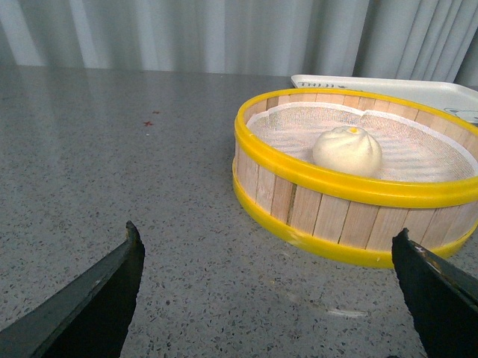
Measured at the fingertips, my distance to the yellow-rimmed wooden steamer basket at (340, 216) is 10.9 cm.
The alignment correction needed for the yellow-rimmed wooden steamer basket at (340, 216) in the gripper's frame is 5.8 cm right and 4.6 cm down.
